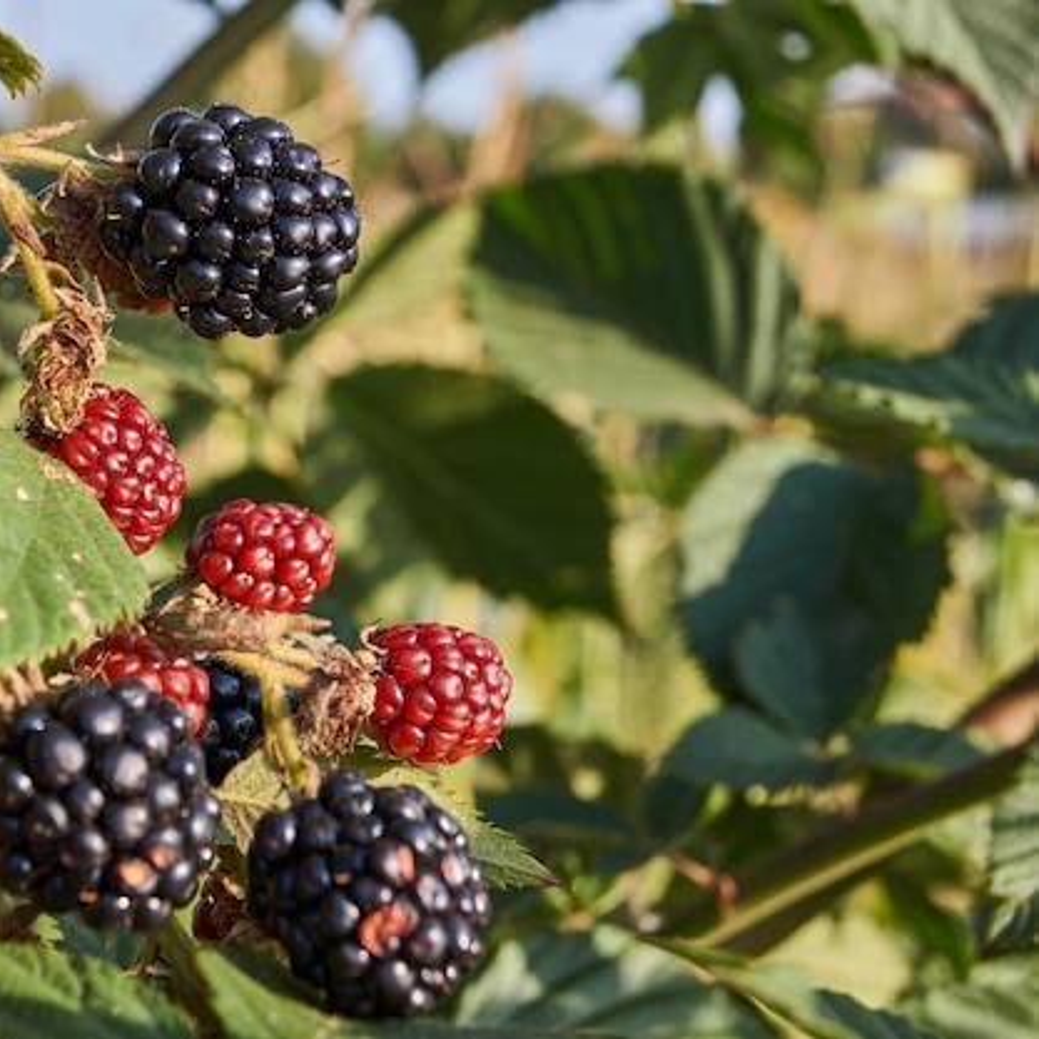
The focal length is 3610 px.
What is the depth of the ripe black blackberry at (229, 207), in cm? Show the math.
Endpoints: (100, 222), (361, 222)
Real span ≈ 2.3 cm
Apparent span = 361 - 100 = 261 px
Depth = focal length · real span / apparent span = 3610 · 2.3 / 261 = 31.8 cm
